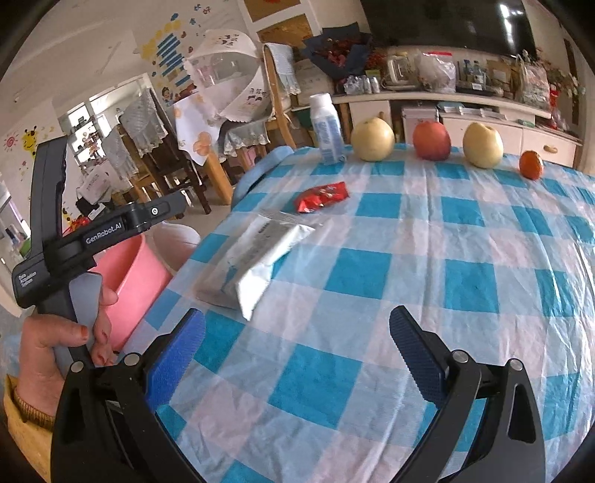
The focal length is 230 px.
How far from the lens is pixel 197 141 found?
1149 millimetres

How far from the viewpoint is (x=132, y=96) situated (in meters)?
2.85

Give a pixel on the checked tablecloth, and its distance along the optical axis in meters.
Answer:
(464, 282), 0.164 meters

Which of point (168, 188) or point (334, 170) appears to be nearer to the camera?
point (334, 170)

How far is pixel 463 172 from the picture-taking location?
28.3cm

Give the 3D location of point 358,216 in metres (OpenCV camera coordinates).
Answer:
(0.073, -0.037, 0.275)

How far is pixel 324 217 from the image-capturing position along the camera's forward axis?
29.0cm

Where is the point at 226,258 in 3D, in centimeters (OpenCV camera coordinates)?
(-8.6, 1.5, 25.9)

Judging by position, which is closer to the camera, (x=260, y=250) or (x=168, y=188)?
(x=260, y=250)

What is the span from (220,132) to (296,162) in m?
1.17

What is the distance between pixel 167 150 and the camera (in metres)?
1.17

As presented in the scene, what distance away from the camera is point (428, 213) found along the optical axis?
24.1 cm

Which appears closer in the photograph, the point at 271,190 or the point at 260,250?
the point at 260,250

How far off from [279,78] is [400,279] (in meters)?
1.35

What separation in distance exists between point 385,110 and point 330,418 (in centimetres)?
139.2

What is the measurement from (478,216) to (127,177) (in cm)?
192.8

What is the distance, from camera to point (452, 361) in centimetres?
6.1

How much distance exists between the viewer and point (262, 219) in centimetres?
29.5
